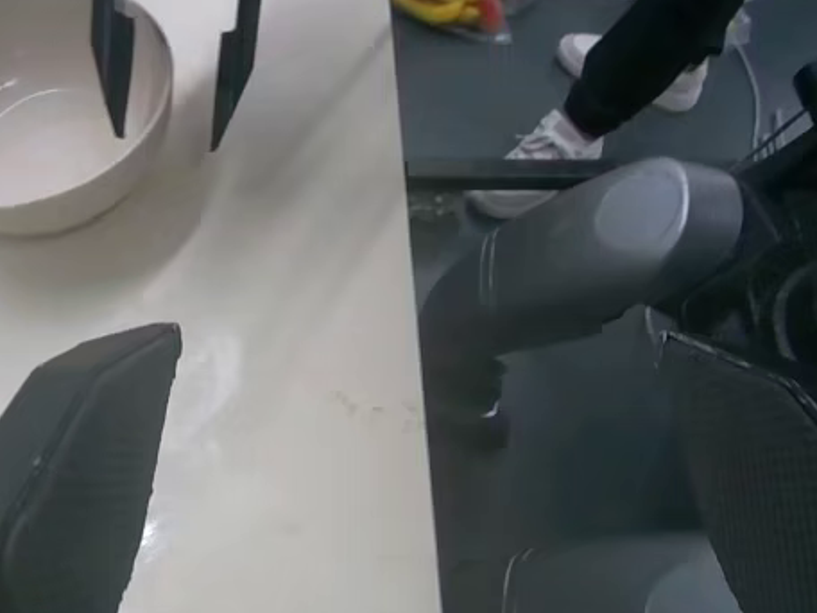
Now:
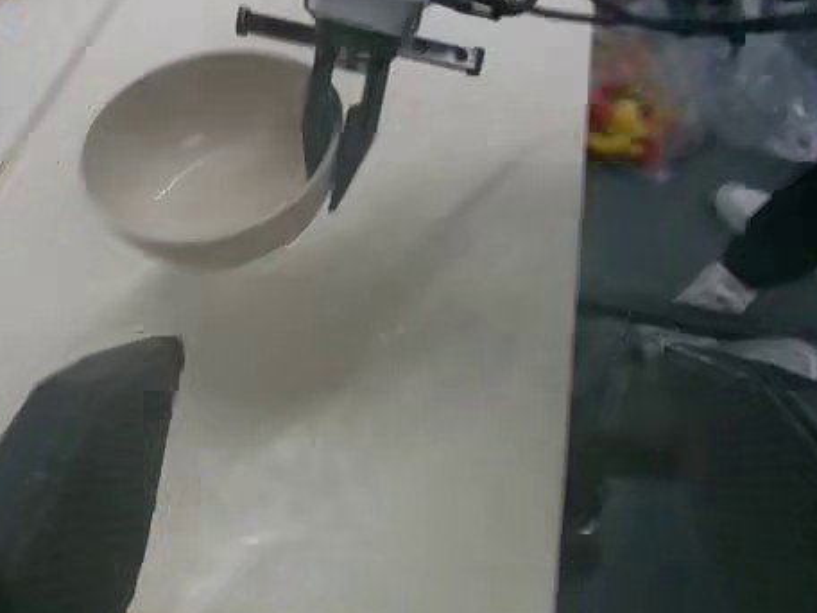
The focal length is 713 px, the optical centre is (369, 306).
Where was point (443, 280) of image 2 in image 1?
[231, 150]
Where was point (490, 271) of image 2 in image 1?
[287, 129]
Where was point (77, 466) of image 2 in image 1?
on the gripper
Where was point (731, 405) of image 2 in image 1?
on the gripper
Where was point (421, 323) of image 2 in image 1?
[212, 207]
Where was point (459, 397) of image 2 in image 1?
[273, 285]
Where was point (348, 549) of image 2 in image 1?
[163, 500]
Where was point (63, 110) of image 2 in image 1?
out of view
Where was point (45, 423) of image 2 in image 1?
on the gripper
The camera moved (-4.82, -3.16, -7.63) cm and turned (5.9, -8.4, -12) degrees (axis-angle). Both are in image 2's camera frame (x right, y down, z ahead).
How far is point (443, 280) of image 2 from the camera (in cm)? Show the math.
Same point in image 1: (231, 150)
Lens distortion: small
Without the rotation = (231, 150) rotated by (-5.9, 8.4, 12) degrees = (365, 213)
Disparity in x = 365 - 443 = -78 px
Pixels from centre = 365 - 369 = -4 px
Depth = (focal length × move right - pixels from centre × move ahead) / disparity = (713 × (-4.82) - (-4) × (-7.63)) / (-78) = (-3436.66 - 30.52) / (-78) = -3467.18 / (-78) = 44.5 cm
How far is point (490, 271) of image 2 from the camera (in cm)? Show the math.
Same point in image 1: (287, 129)
Lens distortion: small
Without the rotation = (287, 129) rotated by (-5.9, 8.4, 12) degrees = (422, 203)
Disparity in x = 422 - 490 = -68 px
Pixels from centre = 422 - 369 = 53 px
Depth = (focal length × move right - pixels from centre × move ahead) / disparity = (713 × (-4.82) - 53 × (-7.63)) / (-68) = (-3436.66 - (-404.39)) / (-68) = -3032.27 / (-68) = 44.6 cm
